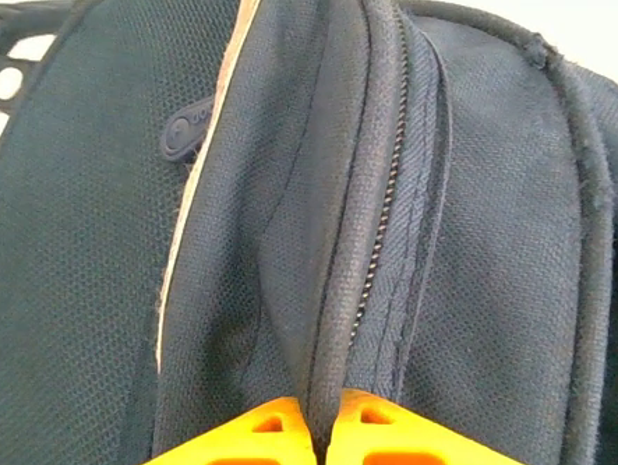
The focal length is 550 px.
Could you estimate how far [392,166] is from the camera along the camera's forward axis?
0.299 feet

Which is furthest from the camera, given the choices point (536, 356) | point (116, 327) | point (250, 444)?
point (116, 327)

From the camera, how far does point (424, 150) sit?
99 mm

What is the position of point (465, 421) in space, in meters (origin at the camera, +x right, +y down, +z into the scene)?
(0.029, 0.035, 0.102)

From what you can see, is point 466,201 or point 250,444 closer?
point 250,444

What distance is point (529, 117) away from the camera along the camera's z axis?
123 millimetres

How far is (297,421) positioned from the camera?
0.266ft

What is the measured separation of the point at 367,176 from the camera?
0.285 feet

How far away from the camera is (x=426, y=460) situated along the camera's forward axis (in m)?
0.07

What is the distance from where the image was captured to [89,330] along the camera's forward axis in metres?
0.14

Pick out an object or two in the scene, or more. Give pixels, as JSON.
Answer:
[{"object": "backpack", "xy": [55, 279]}]

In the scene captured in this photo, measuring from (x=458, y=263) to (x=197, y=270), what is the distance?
0.171 ft

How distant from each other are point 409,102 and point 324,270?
0.113 ft

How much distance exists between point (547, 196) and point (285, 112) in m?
0.06

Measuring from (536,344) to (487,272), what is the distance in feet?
0.05

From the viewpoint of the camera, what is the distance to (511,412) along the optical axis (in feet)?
0.33

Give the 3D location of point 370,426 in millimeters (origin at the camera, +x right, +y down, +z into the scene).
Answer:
(9, 28, 78)

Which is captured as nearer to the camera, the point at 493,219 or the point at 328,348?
the point at 328,348
